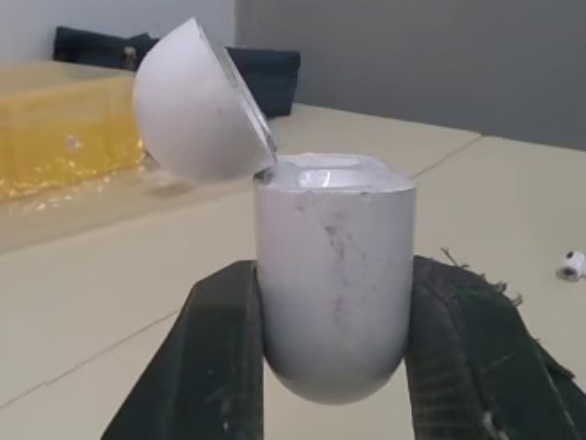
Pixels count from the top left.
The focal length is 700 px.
Question: The spot at pixel (561, 387) or the spot at pixel (154, 116): which one is nearer the camera?
Answer: the spot at pixel (561, 387)

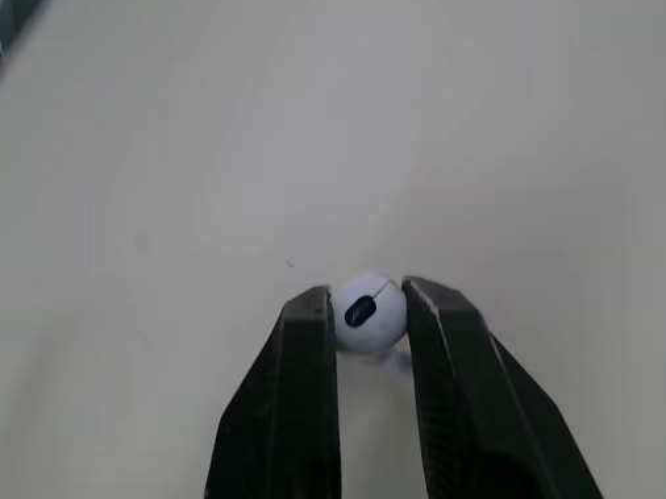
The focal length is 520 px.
Question: The white earbud at (366, 312) or the spot at pixel (238, 466): which one is nearer the camera?
Answer: the spot at pixel (238, 466)

